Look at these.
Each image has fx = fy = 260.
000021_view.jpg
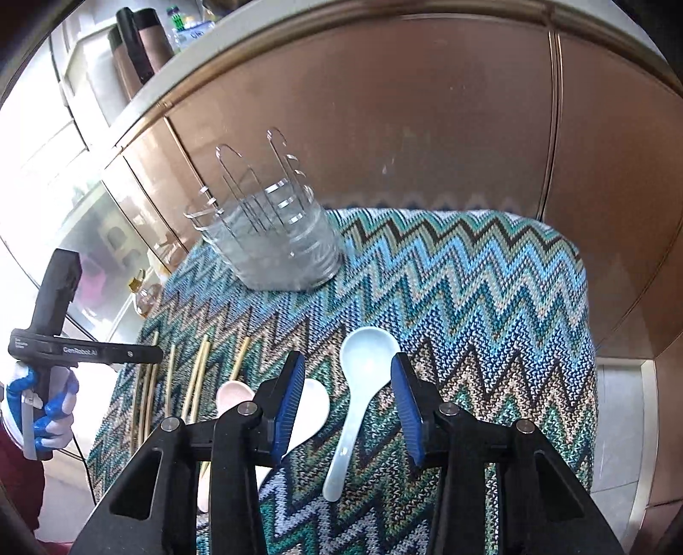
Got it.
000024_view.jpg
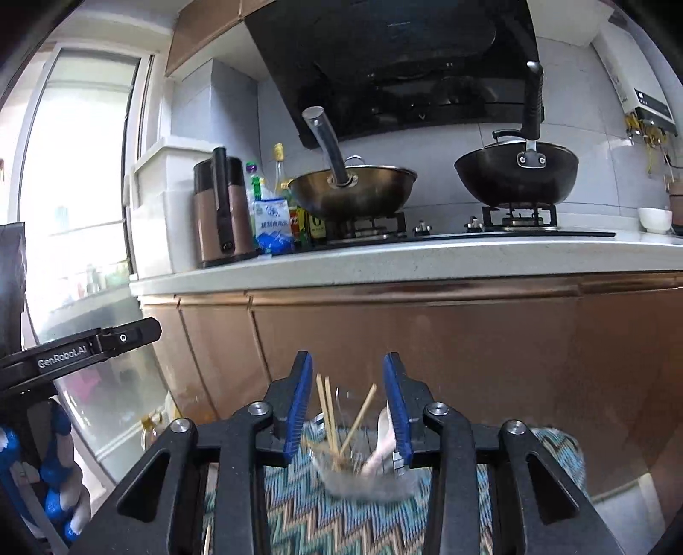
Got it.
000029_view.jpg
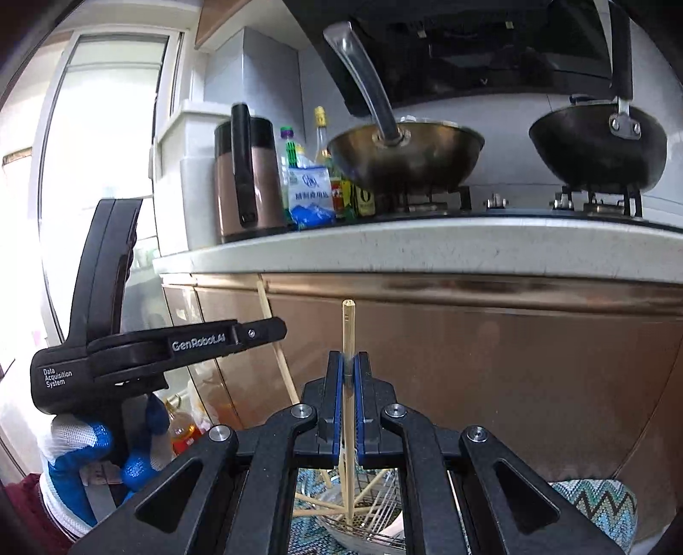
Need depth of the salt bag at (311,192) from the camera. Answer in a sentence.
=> Measured from the camera, the salt bag at (311,192) is 577 millimeters away.
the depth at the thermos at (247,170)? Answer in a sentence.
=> The range from the camera to the thermos at (247,170) is 390 millimeters.
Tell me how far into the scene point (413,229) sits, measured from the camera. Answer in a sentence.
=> The z-distance from the camera to point (413,229) is 229 millimeters.
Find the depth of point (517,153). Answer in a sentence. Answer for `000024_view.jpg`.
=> The distance between the lens and point (517,153) is 360 millimeters.
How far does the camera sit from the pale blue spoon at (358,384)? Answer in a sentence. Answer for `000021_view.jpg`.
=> The photo places the pale blue spoon at (358,384) at a depth of 207 millimeters.
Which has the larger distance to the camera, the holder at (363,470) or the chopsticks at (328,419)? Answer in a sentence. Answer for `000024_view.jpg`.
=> Of the holder at (363,470) and the chopsticks at (328,419), the camera is farther from the chopsticks.
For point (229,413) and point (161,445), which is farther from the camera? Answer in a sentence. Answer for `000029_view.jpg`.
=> From the camera's viewpoint, the farther of point (229,413) and point (161,445) is point (229,413).
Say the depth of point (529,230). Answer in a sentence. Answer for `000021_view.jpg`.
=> Point (529,230) has a depth from the camera of 252 millimeters.
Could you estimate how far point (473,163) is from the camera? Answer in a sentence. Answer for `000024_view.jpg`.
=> Measured from the camera, point (473,163) is 462 millimeters away.
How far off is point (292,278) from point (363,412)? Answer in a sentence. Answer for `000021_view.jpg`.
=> distance from point (363,412) to point (292,278) is roughly 157 millimeters
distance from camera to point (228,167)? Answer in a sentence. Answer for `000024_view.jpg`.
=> The distance between the lens and point (228,167) is 508 millimeters.
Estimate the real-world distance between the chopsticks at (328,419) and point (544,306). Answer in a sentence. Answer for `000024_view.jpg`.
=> Measured in 3D, the distance from the chopsticks at (328,419) to point (544,306) is 346 millimeters.
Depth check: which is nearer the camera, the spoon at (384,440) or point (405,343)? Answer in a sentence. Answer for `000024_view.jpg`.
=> The nearer to the camera, of the spoon at (384,440) and point (405,343), is the spoon at (384,440).
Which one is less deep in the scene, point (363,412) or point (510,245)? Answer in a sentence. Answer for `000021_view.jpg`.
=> Between point (363,412) and point (510,245), the one more in the foreground is point (363,412).
